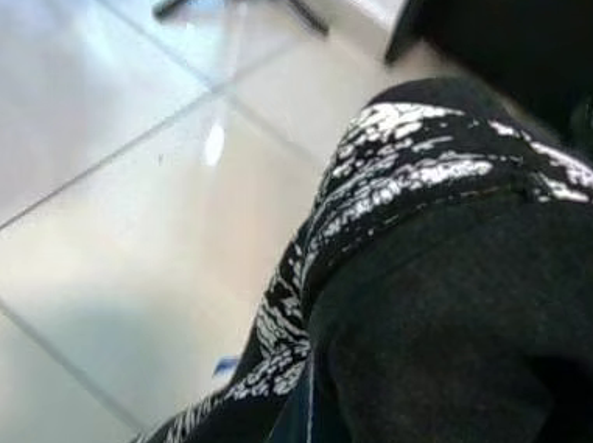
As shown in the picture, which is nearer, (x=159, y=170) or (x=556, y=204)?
(x=556, y=204)

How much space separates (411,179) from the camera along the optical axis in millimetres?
75

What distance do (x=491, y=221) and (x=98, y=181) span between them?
3.346 ft

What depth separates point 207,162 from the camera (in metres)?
1.099

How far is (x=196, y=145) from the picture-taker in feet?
3.661

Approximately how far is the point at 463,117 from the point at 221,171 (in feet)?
3.331

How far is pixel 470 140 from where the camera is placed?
0.082m

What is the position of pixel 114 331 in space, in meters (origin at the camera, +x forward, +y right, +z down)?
(0.890, -0.248, 0.152)

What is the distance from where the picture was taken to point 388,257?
0.219 ft

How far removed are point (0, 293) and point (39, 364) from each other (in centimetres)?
12.2

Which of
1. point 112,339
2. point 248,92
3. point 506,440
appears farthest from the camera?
point 248,92

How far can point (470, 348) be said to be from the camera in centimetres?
6.1

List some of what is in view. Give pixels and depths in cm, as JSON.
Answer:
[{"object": "black garment", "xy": [508, 359], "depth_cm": 6.1}]

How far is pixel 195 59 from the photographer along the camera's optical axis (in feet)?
4.060

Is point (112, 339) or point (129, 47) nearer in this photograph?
point (112, 339)

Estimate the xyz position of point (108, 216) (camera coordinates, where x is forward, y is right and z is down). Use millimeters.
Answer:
(996, -283, -6)

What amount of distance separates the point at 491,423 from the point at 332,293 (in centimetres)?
2.2

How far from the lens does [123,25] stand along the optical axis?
1.249m
